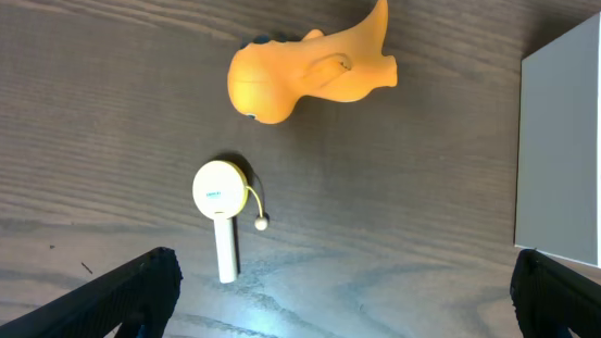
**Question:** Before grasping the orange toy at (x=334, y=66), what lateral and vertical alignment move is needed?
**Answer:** Slide 5 millimetres to the left and 8 millimetres up.

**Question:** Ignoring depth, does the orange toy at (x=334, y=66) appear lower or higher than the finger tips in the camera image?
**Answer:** In the camera image, the orange toy at (x=334, y=66) appears higher than the finger tips.

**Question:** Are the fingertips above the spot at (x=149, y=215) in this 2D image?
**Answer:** No.

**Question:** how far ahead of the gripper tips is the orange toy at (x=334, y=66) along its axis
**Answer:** Roughly 188 millimetres.

